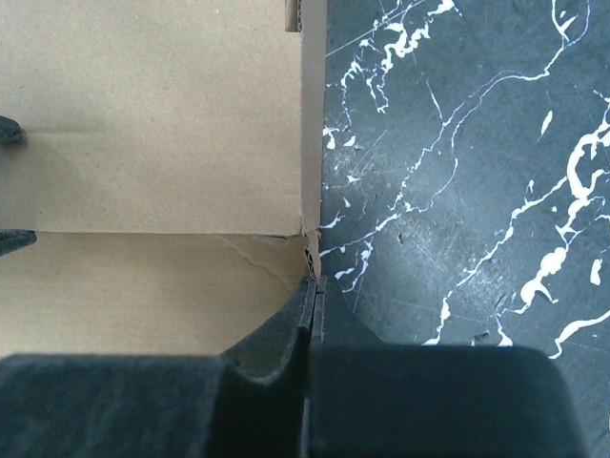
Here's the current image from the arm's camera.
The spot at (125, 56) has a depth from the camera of 131 millimeters.
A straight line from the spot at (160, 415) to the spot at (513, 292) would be 179 millimeters long.
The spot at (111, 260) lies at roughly 184 millimeters from the camera.
